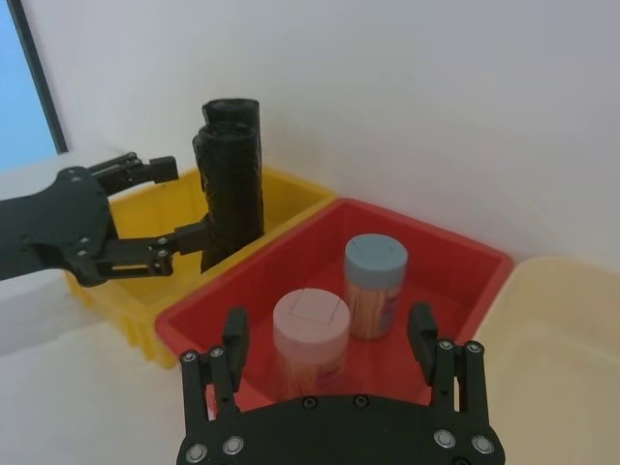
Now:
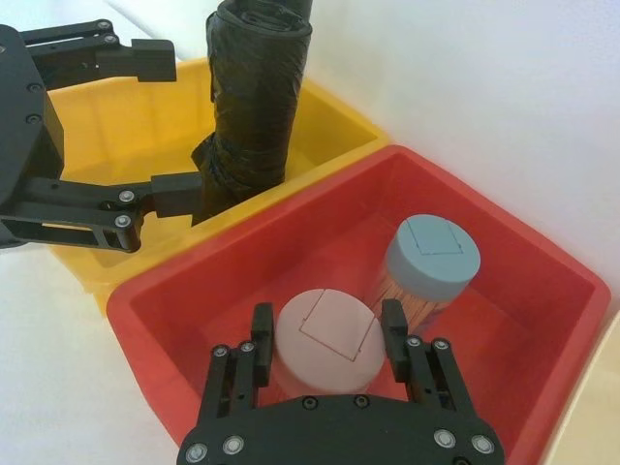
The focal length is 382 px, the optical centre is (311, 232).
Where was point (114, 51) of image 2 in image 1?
[140, 169]
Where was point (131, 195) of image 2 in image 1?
[164, 239]
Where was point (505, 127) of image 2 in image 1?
[409, 167]
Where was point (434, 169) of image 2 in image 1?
[372, 207]
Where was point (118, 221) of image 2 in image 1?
[160, 253]
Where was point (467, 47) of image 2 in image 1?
[368, 122]
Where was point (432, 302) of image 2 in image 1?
[381, 291]
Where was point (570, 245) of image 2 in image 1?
[481, 238]
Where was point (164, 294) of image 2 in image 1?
[189, 318]
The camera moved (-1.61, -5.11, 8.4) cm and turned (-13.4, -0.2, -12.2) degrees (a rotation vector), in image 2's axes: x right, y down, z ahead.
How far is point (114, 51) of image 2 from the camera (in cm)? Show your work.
Same point in image 1: (140, 169)
Lens distortion: small
Corrected for the turn = (140, 169) rotated by (13.4, 0.2, 12.2) degrees = (156, 34)
Parallax in x = 156 - 114 = 42 px
Pixels from centre = 156 - 311 = -155 px
Depth = (focal length × move right - pixels from centre × move ahead) / parallax = (382 × (-1.61) - (-155) × 8.4) / 42 = (-615.02 - (-1302)) / 42 = 686.98 / 42 = 16.4 cm
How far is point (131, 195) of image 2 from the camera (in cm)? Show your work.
Same point in image 1: (164, 239)
Lens distortion: small
Corrected for the turn = (164, 239) rotated by (13.4, 0.2, 12.2) degrees = (172, 117)
Parallax in y = 117 - 195 = -78 px
Pixels from centre = 117 - 232 = -115 px
Depth = (focal length × move down - pixels from centre × move ahead) / parallax = (382 × (-5.11) - (-115) × 8.4) / (-78) = (-1952.02 - (-966)) / (-78) = -986.02 / (-78) = 12.6 cm
